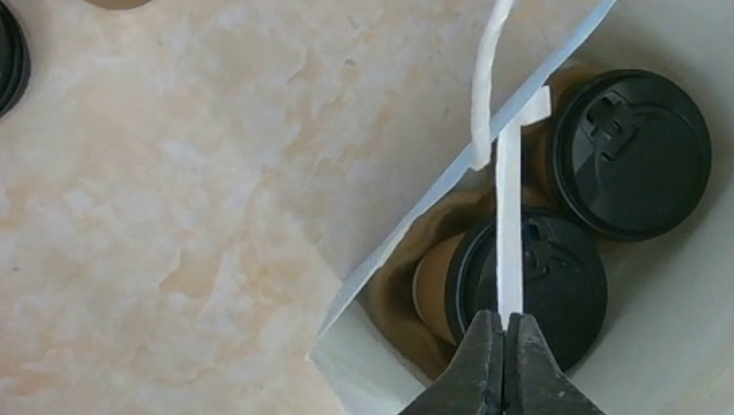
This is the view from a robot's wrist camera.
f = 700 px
(1) Is the spot at pixel (589, 304) or the spot at pixel (162, 335) the nearer one?
Solution: The spot at pixel (589, 304), it seems.
(2) Is the spot at pixel (311, 129) less than 8 inches from the camera? True or false?
Solution: false
(3) At what distance from the camera does the spot at pixel (335, 207) appear (inches)? Roughly is fine.
Solution: 18 inches from the camera.
